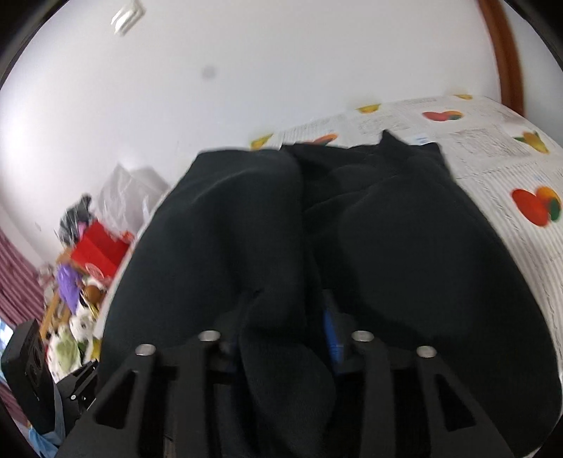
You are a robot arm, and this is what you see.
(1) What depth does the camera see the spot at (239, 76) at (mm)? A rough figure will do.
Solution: 360 mm
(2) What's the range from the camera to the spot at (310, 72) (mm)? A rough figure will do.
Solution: 345 mm
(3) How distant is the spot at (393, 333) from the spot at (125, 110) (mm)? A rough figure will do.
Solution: 716 mm
